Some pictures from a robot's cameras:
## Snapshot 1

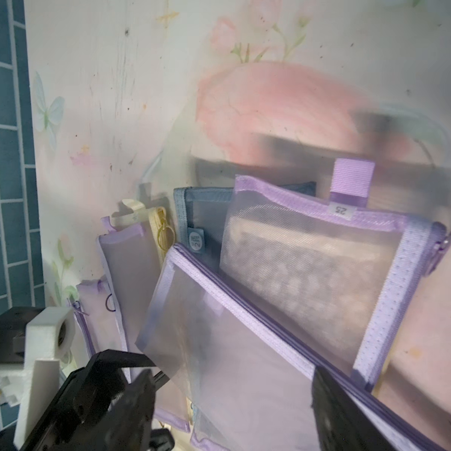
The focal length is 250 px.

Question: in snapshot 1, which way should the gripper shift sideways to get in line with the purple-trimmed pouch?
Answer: right

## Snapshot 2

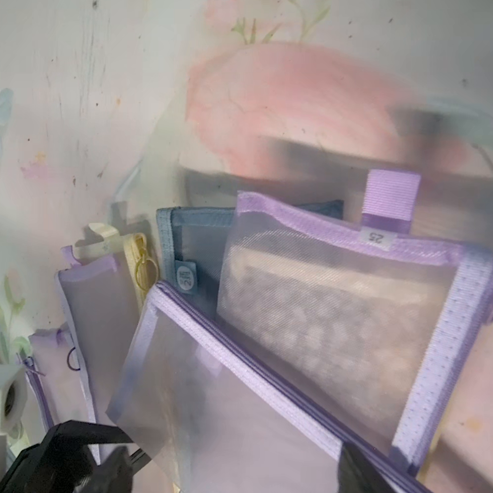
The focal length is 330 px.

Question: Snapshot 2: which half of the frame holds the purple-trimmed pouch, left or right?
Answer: right

